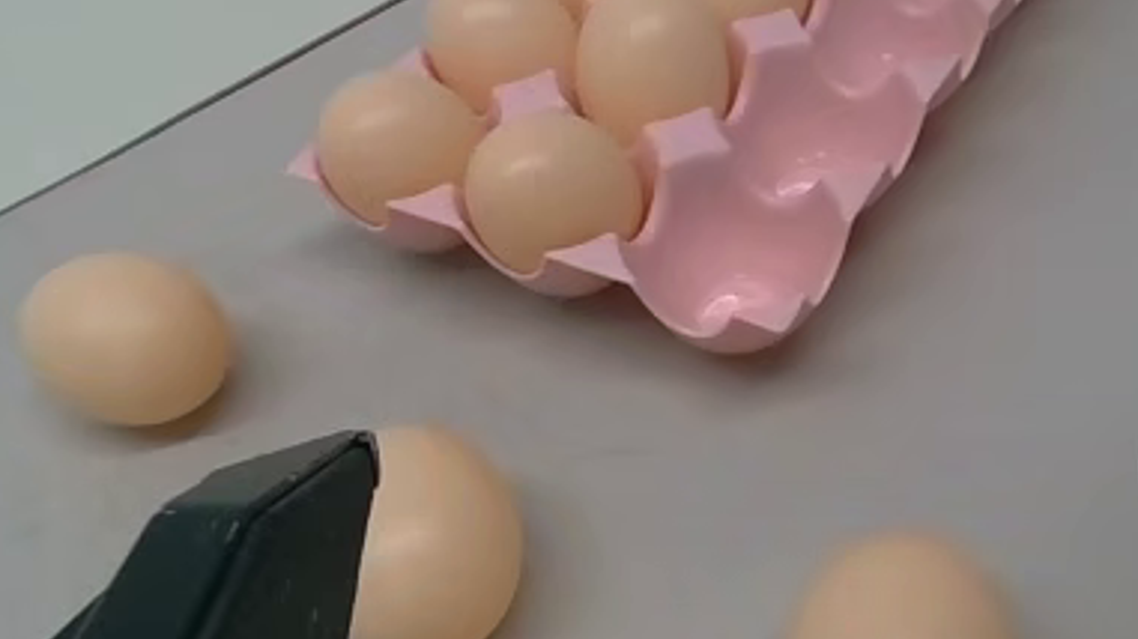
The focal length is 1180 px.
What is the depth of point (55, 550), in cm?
24.2
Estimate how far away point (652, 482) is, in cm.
24.1
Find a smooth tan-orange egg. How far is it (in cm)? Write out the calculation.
Position in the image: (649, 55)
Endpoints: (573, 77), (721, 30)
Size in the image = √((721 - 573)² + (77 - 30)²) = 155 px
Physical size ≈ 3.8 cm
Depth = focal length · physical size / size in the image = 1180 · 3.8 / 155 = 28.9 cm
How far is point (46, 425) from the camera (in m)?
0.268
